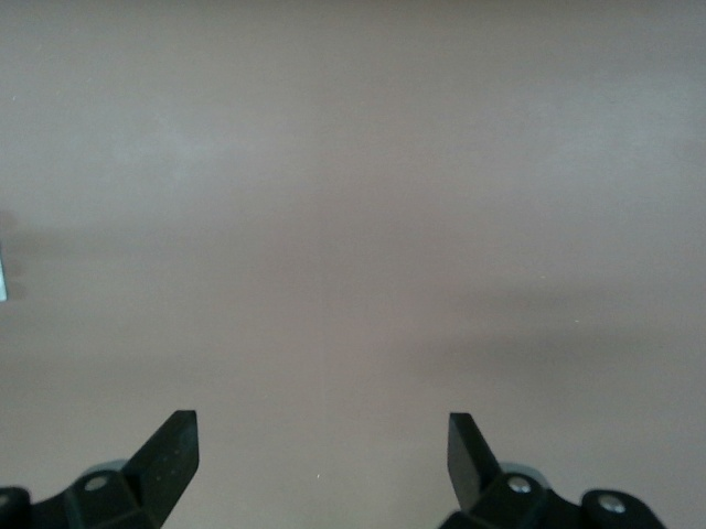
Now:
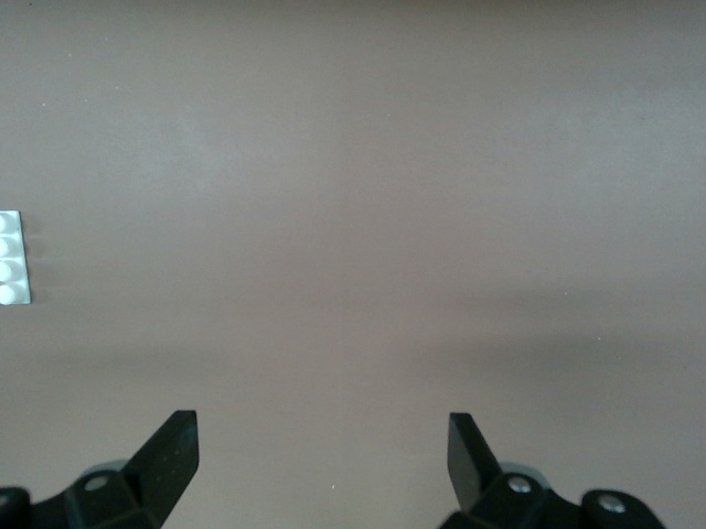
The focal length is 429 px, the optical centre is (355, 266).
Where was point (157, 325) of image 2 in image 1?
[136, 318]
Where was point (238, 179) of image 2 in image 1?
[214, 169]
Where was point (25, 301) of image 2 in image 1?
[2, 298]
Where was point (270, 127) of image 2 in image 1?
[245, 117]
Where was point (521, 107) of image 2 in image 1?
[494, 92]
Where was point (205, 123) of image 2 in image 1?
[180, 114]
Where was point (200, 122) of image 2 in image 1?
[174, 113]
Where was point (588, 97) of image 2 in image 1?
[560, 81]
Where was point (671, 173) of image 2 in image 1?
[642, 156]
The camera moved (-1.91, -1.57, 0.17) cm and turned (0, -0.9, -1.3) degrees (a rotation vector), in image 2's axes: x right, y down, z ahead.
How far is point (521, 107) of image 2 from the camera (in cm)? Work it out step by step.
In image 1: (494, 92)
Lens distortion: small
Without the rotation = (494, 92) rotated by (0, 0.9, 1.3) degrees = (505, 94)
Parallax in x = 505 - 521 = -16 px
Pixels from centre = 505 - 355 = 150 px
Depth = (focal length * move right - pixels from centre * move ahead) / parallax = (429 * (-1.91) - 150 * 0.17) / (-16) = (-819.39 - 25.5) / (-16) = -844.89 / (-16) = 52.8 cm
